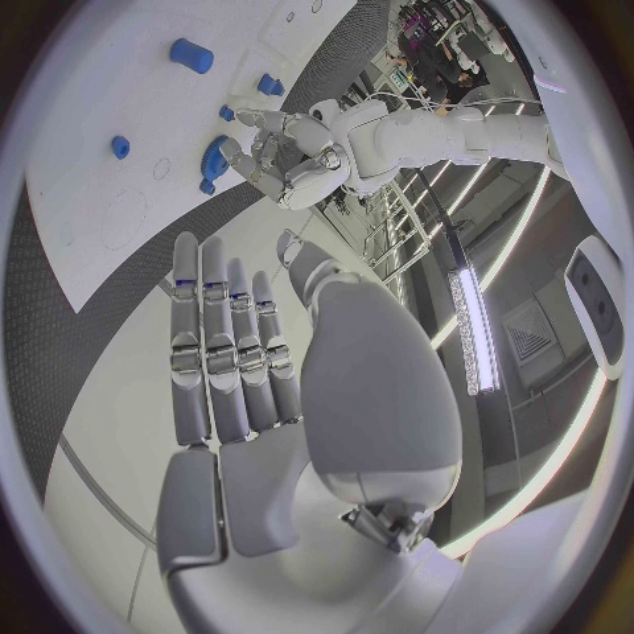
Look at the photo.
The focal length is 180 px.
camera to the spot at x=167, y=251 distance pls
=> 246 mm
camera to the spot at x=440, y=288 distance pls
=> 2172 mm
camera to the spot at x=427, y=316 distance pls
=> 2173 mm
